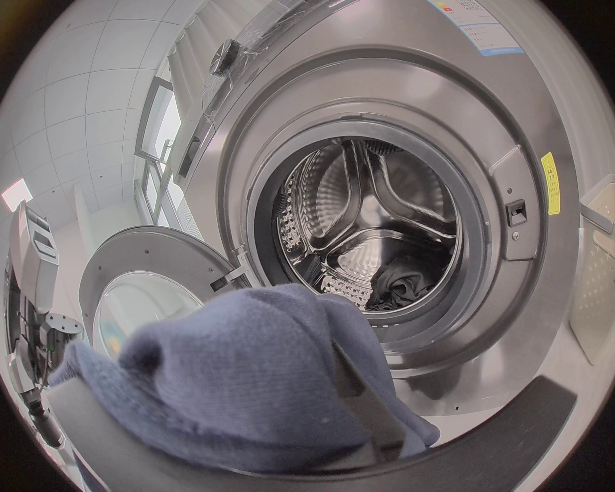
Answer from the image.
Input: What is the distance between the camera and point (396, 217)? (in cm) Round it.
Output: Maybe 40 cm.
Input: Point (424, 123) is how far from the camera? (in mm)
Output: About 103 mm.
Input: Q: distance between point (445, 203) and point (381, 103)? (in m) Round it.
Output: It's about 0.35 m.
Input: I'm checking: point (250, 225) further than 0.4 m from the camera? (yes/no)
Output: no
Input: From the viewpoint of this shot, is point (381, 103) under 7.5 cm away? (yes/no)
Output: no
